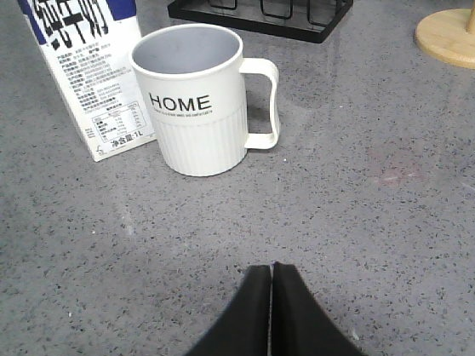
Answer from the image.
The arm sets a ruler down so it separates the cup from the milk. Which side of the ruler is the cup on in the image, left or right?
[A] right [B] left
A
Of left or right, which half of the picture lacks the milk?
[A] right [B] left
A
